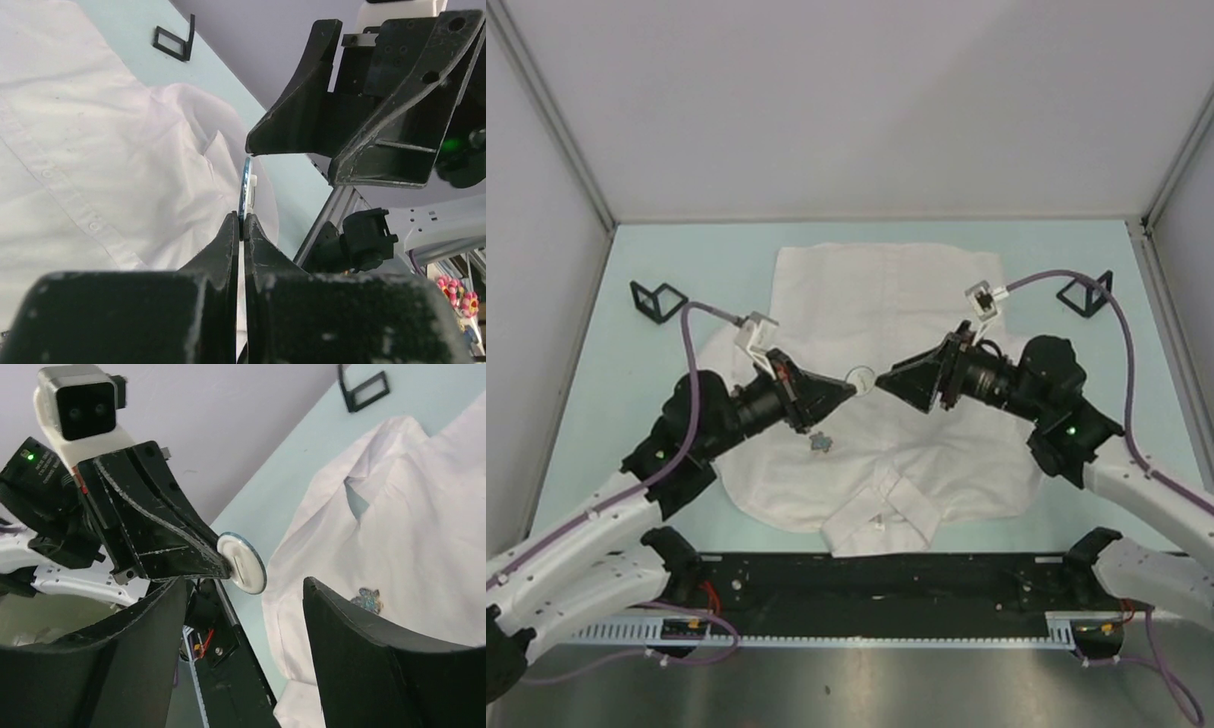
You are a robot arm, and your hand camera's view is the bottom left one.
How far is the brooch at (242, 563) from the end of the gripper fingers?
approximately 31 mm
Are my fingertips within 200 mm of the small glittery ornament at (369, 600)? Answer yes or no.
no
